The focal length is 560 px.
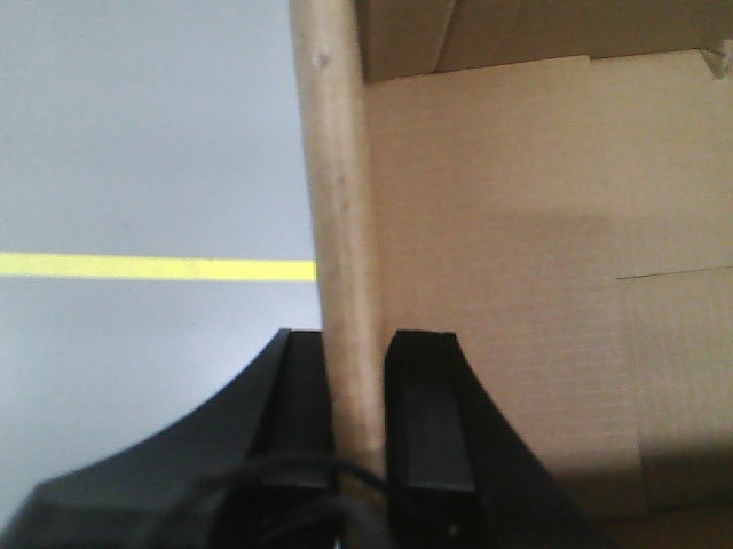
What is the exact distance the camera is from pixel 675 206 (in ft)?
1.000

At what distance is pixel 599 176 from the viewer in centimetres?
30.4

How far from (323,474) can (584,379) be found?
0.248m

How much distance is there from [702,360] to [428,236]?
0.512 feet

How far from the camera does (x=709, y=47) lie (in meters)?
0.318

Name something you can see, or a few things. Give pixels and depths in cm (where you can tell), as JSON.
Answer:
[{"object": "smooth grey floor", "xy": [139, 138]}, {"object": "box", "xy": [515, 286], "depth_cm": 28.9}]

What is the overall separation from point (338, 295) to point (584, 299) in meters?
0.246

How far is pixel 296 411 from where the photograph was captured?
87mm

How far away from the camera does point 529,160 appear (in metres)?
0.301

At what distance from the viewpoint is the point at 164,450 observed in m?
0.069

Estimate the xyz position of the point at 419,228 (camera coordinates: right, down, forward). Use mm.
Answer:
(35, -11, 295)

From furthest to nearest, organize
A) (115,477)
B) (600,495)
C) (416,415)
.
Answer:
(600,495) > (416,415) > (115,477)

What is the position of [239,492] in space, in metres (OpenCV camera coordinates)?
(-0.013, 0.028, 0.065)

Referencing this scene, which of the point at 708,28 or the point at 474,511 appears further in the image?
the point at 708,28

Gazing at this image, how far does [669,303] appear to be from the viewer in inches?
11.82

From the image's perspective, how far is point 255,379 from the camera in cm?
9.1

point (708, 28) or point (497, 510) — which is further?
point (708, 28)
